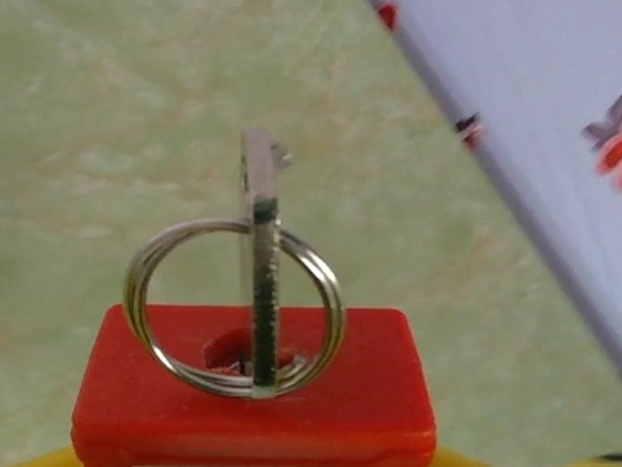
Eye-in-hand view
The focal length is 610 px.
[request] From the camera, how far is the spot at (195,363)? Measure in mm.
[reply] about 70mm
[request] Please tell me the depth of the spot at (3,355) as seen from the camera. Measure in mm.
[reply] about 316mm
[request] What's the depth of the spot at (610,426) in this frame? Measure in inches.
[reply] about 21.7in
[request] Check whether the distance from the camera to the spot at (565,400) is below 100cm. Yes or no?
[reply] yes
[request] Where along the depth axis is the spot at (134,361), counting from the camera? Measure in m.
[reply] about 0.071m
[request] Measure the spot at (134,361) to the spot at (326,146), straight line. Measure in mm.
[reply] about 482mm
